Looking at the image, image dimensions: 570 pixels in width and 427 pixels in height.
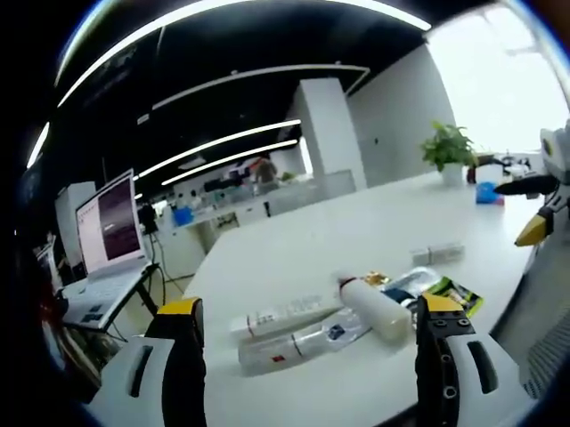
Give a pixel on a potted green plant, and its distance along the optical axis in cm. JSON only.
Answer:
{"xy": [450, 151], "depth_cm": 71.9}

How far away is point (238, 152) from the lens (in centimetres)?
487.9

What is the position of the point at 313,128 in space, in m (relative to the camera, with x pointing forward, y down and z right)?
(2.613, -1.365, 0.133)

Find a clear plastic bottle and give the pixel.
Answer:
(298, 343)

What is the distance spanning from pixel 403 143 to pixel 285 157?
349.9 centimetres

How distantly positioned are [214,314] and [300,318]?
20.2 centimetres

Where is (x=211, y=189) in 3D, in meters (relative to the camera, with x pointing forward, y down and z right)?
(4.892, -0.862, -2.646)

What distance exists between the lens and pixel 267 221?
3.581 ft

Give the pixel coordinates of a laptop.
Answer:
(102, 253)

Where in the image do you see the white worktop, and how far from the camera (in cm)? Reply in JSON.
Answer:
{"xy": [356, 241], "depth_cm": 52.0}

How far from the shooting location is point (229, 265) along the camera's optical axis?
57.5cm

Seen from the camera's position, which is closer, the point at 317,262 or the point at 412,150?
the point at 317,262

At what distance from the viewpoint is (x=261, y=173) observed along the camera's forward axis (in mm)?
4046

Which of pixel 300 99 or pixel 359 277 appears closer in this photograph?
pixel 359 277

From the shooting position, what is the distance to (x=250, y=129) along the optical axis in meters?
4.22

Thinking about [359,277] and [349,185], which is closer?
[359,277]

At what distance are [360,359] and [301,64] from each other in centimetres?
305.8

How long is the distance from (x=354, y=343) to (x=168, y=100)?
322.0 centimetres

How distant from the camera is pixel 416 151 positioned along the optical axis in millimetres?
2272

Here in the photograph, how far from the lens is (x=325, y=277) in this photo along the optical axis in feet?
1.28

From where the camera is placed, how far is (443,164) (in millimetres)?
772
